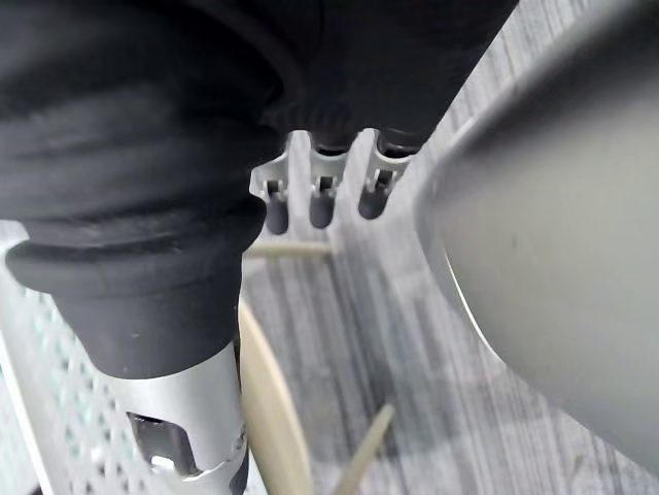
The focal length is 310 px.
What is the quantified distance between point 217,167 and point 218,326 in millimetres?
33

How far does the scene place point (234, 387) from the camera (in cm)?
7.7

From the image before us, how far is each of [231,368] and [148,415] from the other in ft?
0.06

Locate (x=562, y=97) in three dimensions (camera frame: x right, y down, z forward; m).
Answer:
(0.141, -0.094, 0.180)

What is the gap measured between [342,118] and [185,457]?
9.1 cm

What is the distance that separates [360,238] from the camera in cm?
59.7

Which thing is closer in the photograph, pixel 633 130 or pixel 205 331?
pixel 205 331

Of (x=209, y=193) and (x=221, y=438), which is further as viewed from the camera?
(x=221, y=438)

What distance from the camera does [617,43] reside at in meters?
0.14

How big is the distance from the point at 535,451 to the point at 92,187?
65.5cm

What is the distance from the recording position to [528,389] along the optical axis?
0.49 metres

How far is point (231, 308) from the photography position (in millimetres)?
67

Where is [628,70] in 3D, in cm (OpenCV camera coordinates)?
(14.4, -8.8, 14.1)

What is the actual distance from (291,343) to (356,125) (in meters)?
0.62

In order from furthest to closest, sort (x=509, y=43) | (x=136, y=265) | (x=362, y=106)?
(x=509, y=43)
(x=362, y=106)
(x=136, y=265)

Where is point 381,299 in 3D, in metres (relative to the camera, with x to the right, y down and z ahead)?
(0.114, 0.075, 0.582)

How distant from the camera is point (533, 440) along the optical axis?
0.49m

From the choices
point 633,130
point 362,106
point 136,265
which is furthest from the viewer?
point 633,130

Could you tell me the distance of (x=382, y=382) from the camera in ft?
1.91

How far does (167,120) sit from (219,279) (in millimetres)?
30

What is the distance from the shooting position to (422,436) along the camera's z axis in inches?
21.82

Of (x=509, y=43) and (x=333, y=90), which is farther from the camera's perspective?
(x=509, y=43)

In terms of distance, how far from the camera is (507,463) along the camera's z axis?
0.50 m
